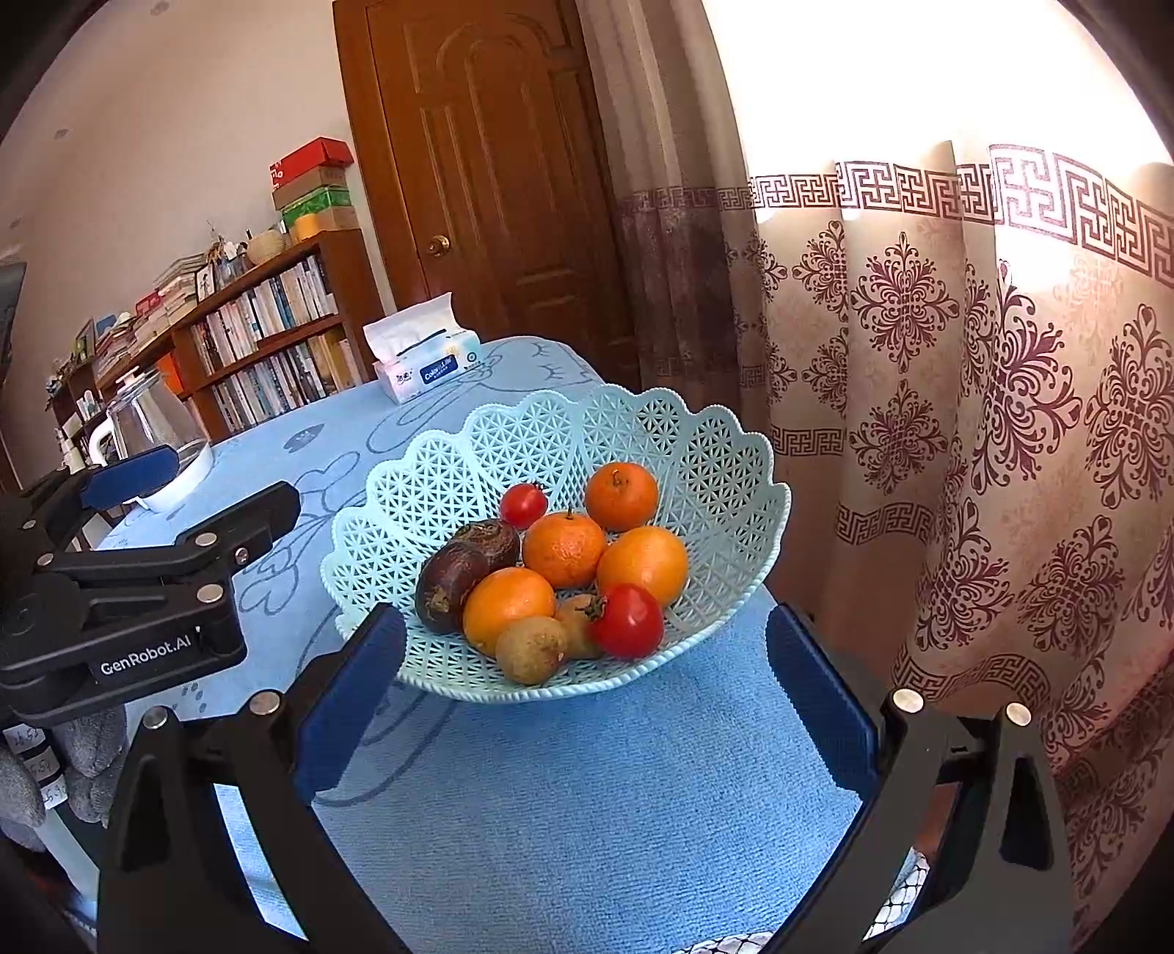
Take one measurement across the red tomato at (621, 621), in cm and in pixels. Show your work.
Actual span ≈ 2.5 cm
Opposite edges: (591, 627), (661, 615)
Span in the image = √((661 - 591)² + (627 - 615)²) = 71 px
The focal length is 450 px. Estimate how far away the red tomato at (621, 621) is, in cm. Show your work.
Distance from the camera = focal length × actual span / span in the image = 450 × 2.5 / 71 = 15.8 cm
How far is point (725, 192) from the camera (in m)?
0.739
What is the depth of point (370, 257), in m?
1.250
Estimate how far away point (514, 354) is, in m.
0.558
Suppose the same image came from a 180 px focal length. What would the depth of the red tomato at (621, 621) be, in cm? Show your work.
Distance from the camera = focal length × actual span / span in the image = 180 × 2.5 / 71 = 6.3 cm
